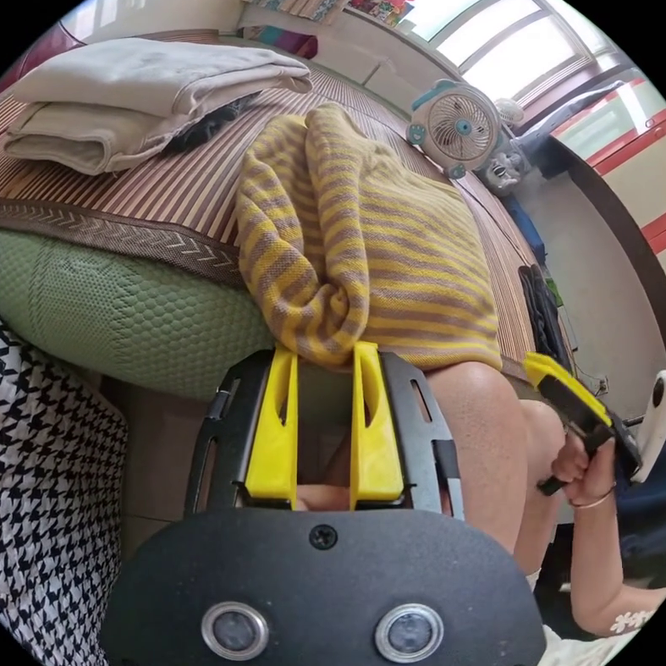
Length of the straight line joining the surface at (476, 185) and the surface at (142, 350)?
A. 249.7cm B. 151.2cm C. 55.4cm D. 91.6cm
B
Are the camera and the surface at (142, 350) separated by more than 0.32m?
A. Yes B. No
B
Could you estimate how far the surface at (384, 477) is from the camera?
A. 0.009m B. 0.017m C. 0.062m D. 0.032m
C
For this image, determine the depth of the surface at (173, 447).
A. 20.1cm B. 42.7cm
B
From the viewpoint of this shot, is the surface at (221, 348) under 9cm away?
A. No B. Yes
A
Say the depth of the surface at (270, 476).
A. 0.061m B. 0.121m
A
